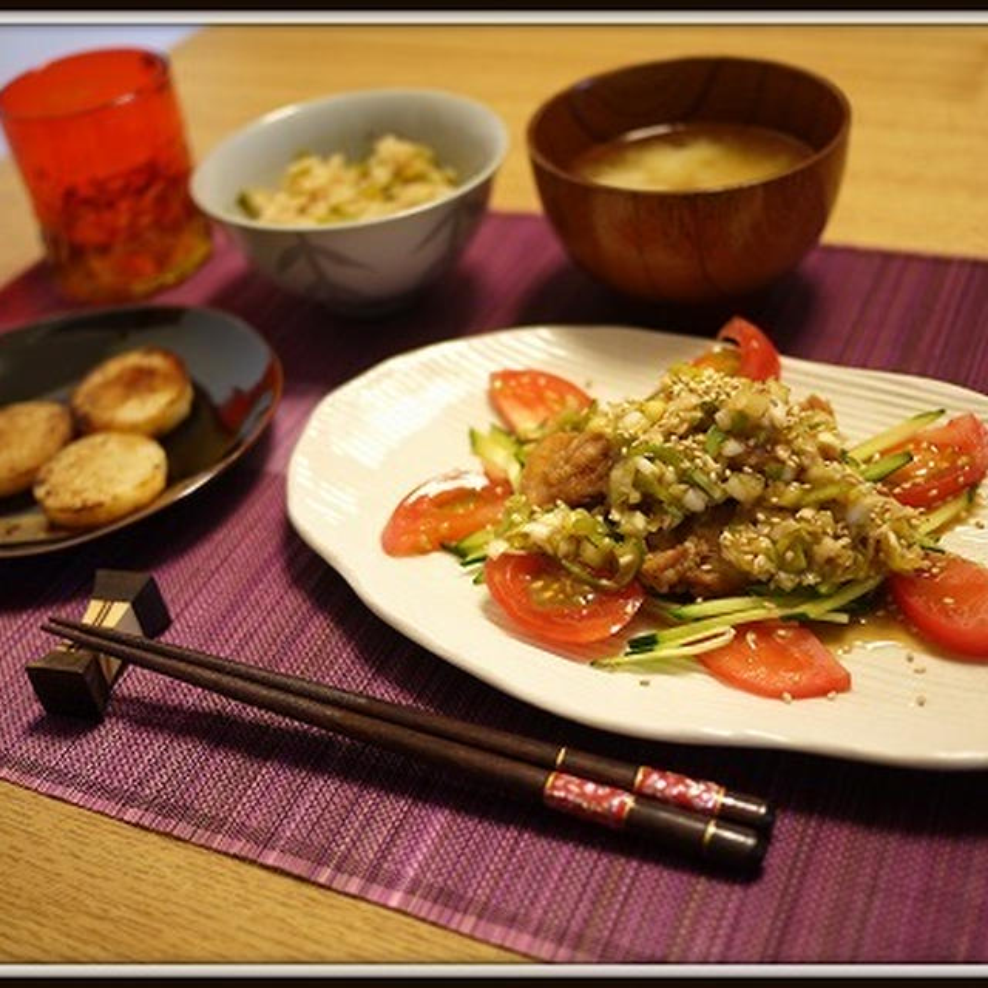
Check whether the wooden soup bowl at (704,218) measures more than 5 centimetres from side to side. Yes or no?
Yes
Looking at the white ceramic bowl at (358,244), how wide is it? [centimeters] Number only.
12
What size is the dark wooden chopstick at (431,747) along its longest edge? [centimeters] Number only.
21
I'd like the distance from the camera to the dark wooden chopstick at (431,747). [centimeters] Number only.
51
